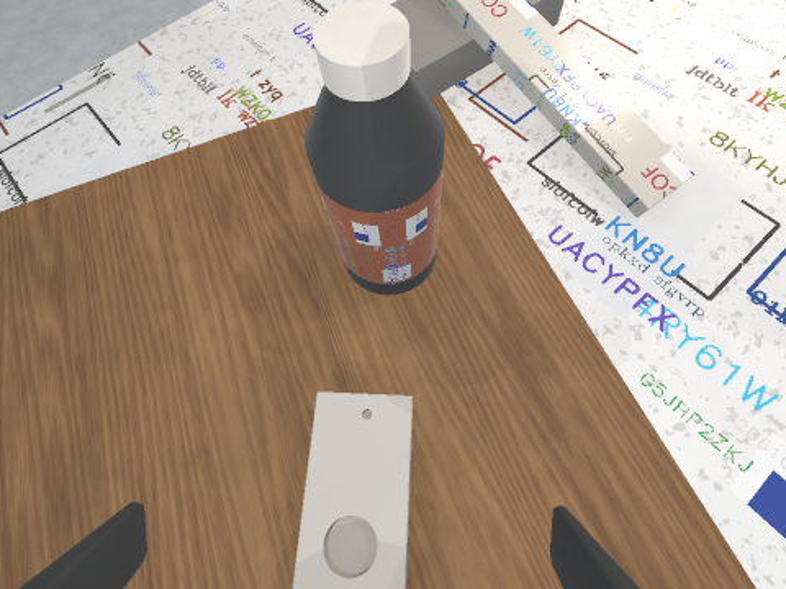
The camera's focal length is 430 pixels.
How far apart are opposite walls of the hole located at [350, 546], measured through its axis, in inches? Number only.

0.9

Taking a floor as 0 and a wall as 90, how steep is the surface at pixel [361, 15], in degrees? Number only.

0

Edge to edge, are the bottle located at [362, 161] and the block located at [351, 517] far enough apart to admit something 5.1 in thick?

no

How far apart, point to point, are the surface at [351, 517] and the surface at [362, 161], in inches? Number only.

5.8

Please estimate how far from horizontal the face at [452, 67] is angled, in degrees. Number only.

90

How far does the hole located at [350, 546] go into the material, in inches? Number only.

0.4

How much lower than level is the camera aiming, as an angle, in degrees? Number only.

66

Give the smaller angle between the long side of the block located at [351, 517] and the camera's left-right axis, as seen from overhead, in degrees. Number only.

87

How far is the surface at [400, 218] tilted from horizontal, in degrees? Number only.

90

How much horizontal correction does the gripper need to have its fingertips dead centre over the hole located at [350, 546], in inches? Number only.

0.7

